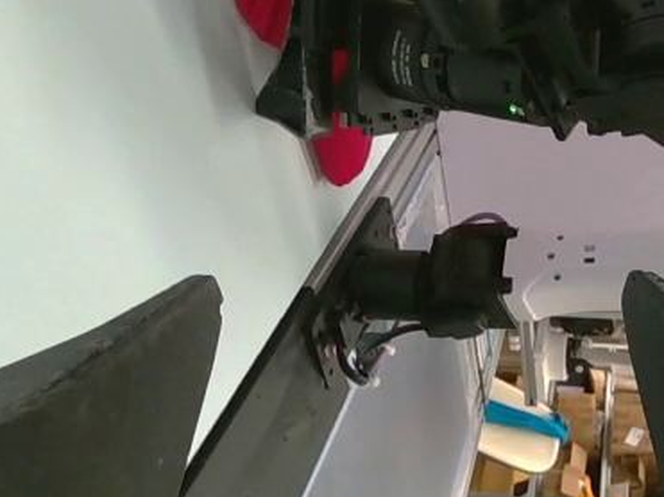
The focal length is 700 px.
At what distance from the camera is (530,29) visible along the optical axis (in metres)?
0.305

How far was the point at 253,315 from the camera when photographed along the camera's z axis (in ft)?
1.579

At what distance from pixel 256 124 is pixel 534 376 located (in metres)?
1.263

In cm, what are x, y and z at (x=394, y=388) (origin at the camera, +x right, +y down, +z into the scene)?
(6.6, 14.6, 73.9)

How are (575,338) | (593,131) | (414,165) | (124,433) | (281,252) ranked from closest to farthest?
(124,433), (593,131), (281,252), (414,165), (575,338)

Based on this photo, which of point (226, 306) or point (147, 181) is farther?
point (226, 306)

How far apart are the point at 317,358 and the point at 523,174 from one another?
432mm

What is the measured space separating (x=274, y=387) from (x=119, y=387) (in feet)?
1.327

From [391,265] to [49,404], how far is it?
1.677 ft

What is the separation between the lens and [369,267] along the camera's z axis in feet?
1.965

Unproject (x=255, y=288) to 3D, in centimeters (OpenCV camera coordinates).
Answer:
(-5.0, 2.6, 48.3)

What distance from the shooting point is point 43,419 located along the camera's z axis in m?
0.087

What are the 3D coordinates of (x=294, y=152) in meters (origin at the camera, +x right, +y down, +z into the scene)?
(-0.027, -0.072, 0.529)

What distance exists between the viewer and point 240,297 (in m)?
0.466

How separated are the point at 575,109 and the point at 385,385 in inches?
17.50

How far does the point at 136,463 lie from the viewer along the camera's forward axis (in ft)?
0.370

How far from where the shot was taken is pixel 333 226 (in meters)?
0.597

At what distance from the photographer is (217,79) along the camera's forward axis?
0.434m

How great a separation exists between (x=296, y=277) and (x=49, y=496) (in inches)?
17.65

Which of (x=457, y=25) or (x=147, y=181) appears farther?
(x=147, y=181)

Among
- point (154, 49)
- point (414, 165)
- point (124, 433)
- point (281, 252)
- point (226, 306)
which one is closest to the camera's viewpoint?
point (124, 433)

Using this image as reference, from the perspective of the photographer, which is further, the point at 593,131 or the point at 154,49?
the point at 154,49

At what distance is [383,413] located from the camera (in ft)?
2.334
